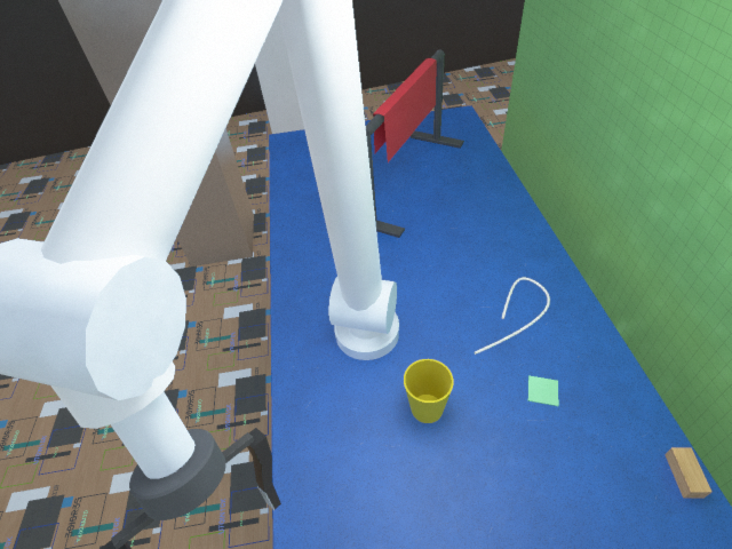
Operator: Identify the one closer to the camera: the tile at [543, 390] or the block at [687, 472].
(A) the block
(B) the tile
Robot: (A) the block
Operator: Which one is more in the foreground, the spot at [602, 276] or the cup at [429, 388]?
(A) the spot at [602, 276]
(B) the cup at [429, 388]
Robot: (B) the cup at [429, 388]
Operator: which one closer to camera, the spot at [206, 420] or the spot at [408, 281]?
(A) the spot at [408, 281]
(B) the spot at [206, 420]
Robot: (A) the spot at [408, 281]
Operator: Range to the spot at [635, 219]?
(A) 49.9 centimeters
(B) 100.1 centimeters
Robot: (B) 100.1 centimeters
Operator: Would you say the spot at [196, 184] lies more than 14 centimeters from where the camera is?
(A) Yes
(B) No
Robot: (A) Yes
